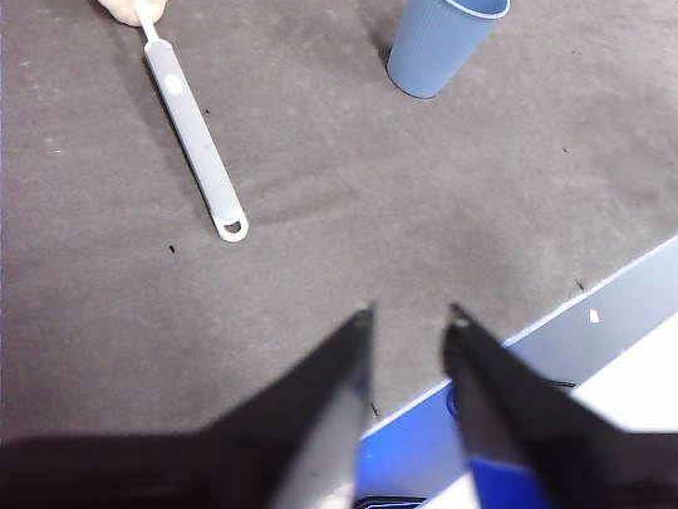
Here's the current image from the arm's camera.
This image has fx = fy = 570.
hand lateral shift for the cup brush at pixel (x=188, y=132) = 150 millimetres left
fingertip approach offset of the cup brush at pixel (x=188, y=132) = 271 millimetres
